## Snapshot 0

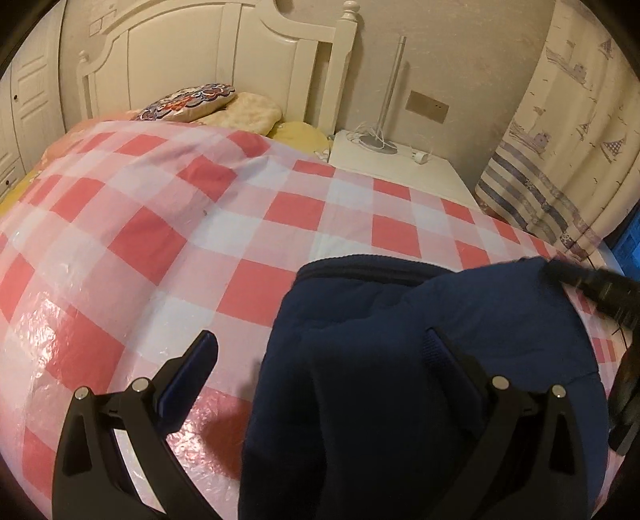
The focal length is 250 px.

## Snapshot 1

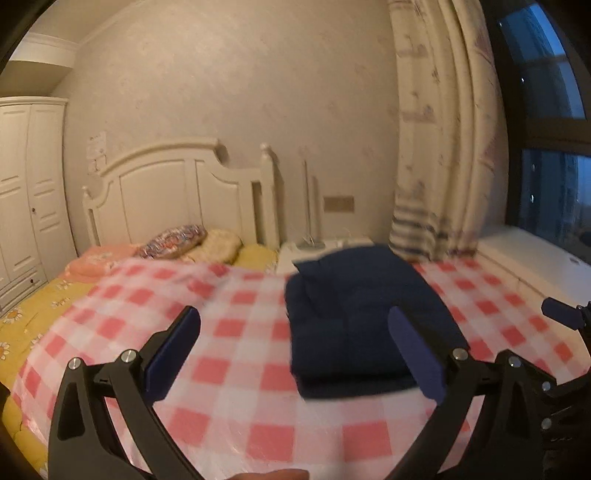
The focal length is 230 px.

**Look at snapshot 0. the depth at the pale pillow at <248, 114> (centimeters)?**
I'd estimate 72cm.

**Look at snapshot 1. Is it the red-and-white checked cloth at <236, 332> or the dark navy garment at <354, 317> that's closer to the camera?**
It's the dark navy garment.

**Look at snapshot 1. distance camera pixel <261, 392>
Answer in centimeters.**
About 29cm from the camera.

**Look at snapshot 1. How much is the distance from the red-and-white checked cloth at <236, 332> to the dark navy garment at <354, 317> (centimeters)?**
Estimated: 25cm.

